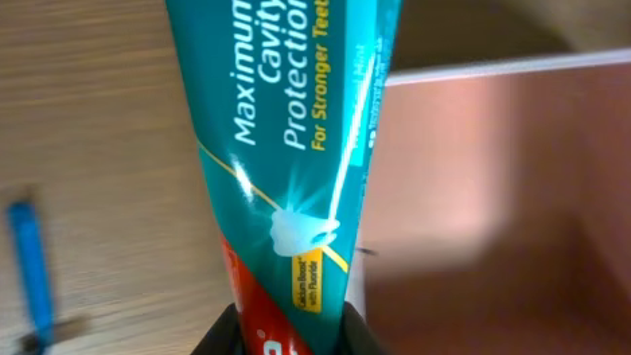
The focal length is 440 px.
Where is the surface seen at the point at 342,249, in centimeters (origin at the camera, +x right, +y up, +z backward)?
(0.4, -1.0, -6.3)

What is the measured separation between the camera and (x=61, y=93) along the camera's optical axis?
0.256 meters

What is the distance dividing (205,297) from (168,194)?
7.7 centimetres

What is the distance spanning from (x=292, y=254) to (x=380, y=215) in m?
0.249

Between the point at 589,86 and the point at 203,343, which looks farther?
the point at 589,86

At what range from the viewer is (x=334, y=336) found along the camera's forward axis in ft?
0.233

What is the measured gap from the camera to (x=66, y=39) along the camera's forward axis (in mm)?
250

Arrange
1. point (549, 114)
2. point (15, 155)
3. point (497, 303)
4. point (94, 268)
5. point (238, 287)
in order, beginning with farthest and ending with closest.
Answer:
point (497, 303)
point (549, 114)
point (94, 268)
point (15, 155)
point (238, 287)

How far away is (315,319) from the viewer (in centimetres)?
6.7

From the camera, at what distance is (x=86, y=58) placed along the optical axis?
25.4cm

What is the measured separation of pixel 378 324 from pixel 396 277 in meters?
0.038

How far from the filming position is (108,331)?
295 millimetres

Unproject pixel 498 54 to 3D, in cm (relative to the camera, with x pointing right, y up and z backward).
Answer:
(12.1, 8.2, -29.3)

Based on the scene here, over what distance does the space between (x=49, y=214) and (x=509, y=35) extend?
0.321 m

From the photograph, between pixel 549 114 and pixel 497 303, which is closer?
pixel 549 114

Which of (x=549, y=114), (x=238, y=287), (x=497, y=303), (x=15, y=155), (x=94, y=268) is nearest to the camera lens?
(x=238, y=287)

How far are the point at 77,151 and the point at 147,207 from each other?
55mm

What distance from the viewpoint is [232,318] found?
0.083m

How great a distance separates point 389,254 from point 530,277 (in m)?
0.113

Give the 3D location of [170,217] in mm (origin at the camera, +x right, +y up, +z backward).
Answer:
(-96, -26, -284)

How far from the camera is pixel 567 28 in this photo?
0.976 feet

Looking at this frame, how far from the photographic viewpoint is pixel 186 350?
0.307 meters

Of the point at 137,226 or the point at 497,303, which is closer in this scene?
the point at 137,226
